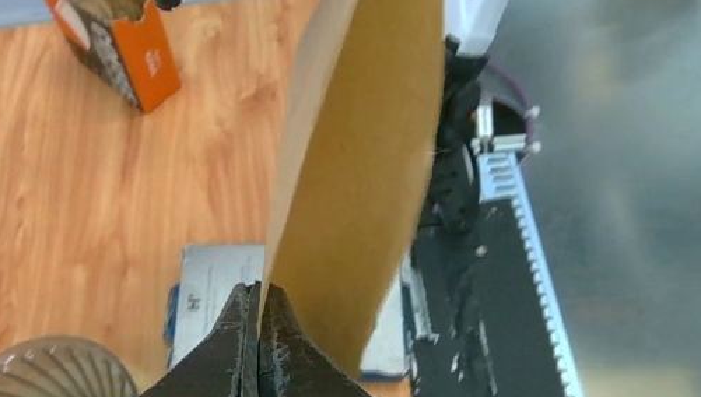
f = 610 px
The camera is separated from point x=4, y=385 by 31.0 centimetres.
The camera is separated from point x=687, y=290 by 54.5 centimetres.
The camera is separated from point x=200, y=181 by 60.2 centimetres.
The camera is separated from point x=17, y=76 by 67.6 centimetres.
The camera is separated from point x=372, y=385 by 49.7 centimetres.
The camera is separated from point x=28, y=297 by 53.5 centimetres.
